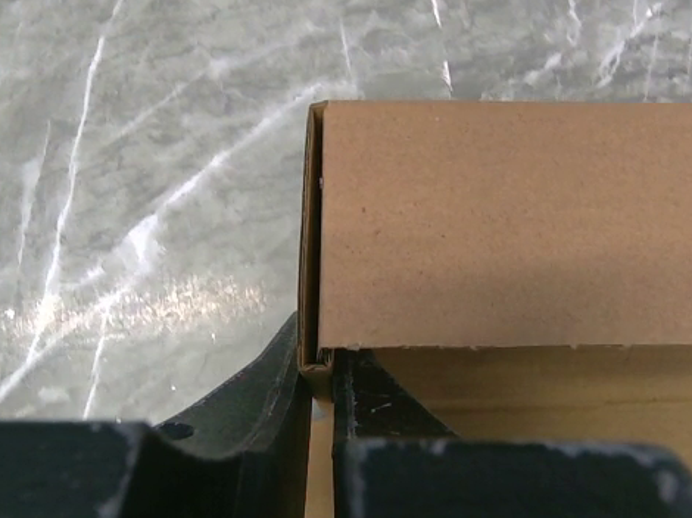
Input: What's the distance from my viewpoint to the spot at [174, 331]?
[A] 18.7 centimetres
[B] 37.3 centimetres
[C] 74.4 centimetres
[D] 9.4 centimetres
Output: [A] 18.7 centimetres
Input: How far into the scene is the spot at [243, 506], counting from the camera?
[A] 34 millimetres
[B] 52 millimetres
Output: [B] 52 millimetres
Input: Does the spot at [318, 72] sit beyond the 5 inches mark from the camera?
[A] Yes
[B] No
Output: [A] Yes
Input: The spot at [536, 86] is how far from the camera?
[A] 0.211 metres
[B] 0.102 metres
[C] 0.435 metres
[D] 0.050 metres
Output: [A] 0.211 metres
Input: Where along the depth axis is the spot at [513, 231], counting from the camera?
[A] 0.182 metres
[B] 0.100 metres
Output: [B] 0.100 metres
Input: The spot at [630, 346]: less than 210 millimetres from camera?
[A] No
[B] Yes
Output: [B] Yes
